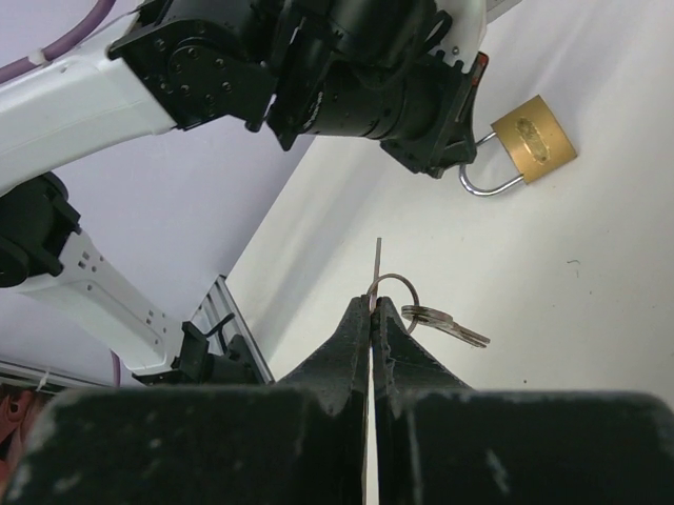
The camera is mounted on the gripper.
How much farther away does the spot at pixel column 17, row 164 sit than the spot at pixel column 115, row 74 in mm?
56
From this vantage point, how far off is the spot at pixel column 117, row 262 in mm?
836
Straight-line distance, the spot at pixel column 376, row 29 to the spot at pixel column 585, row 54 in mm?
313
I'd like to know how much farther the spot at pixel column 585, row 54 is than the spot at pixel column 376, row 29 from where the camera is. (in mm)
196
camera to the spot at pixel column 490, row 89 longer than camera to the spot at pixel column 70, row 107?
Yes
